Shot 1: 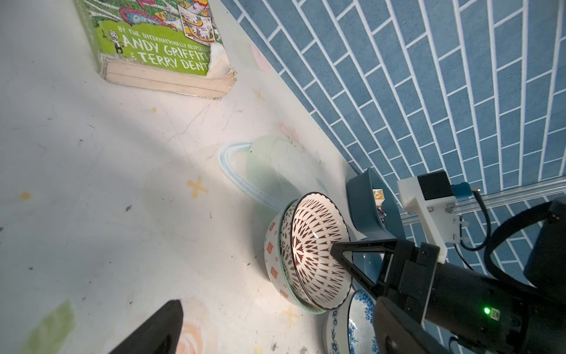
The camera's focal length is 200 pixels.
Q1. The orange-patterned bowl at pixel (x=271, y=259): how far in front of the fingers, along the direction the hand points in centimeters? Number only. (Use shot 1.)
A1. 8

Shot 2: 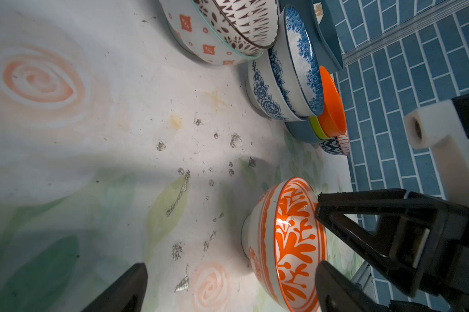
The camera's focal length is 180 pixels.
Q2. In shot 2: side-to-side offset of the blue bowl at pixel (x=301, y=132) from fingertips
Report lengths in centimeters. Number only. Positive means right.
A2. 12

